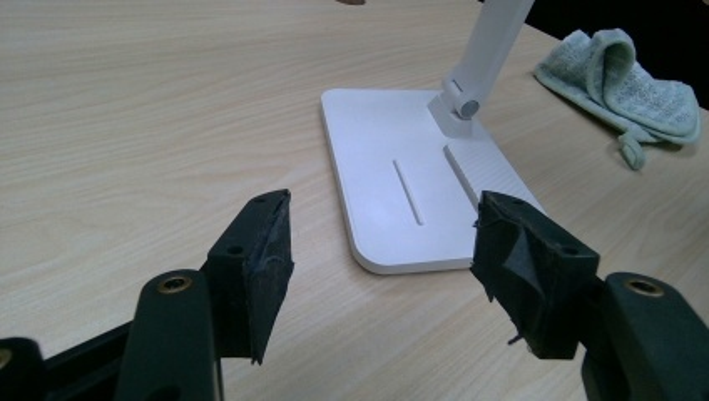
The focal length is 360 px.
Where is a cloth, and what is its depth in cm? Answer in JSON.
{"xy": [589, 71], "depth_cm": 36.0}
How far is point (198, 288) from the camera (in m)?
0.066
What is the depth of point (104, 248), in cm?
17.5
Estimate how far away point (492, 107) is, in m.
0.343
